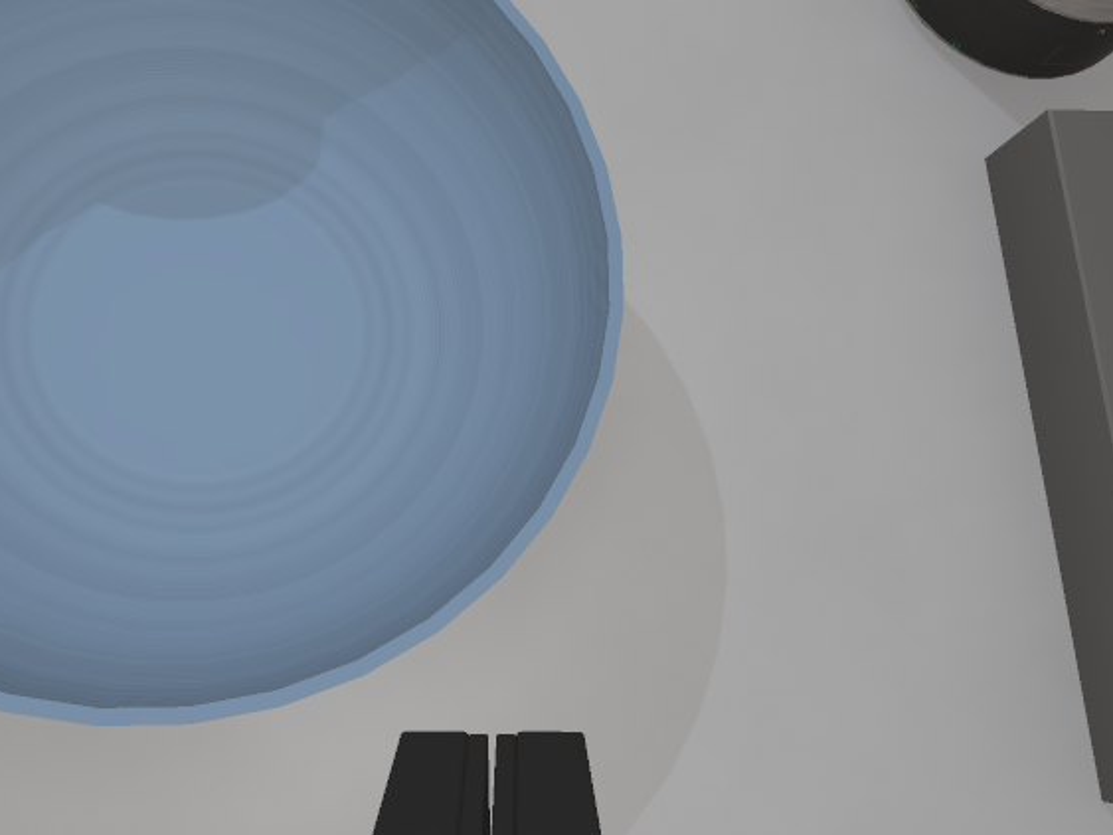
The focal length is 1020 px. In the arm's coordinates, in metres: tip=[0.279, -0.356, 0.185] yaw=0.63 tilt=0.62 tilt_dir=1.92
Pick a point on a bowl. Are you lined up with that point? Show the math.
Bowl: pixel (228, 339)
Where the gripper would land, going straight down: (414, 741)
Offset right in the image ≈ -0.045 m
Offset up in the image ≈ 0.091 m
Image right, in the arm's axes = (cos(yaw), sin(yaw)) = (cos(0.63), sin(0.63)) = (0.808, 0.589)
Image up, in the arm's axes = (-sin(yaw), cos(yaw)) = (-0.589, 0.808)
Move = offset right * image right + offset up * image up = -0.045 * (0.808, 0.589) + 0.091 * (-0.589, 0.808) = (-0.090, 0.047) m
Target = tip + move = (0.279, -0.356) + (-0.090, 0.047) = (0.189, -0.309) m
Length of the move = sqrt((-0.090)^2 + 0.047^2) = 0.102 m
Lined up (within 0.02 m)? 0.102 >= 0.02, so no
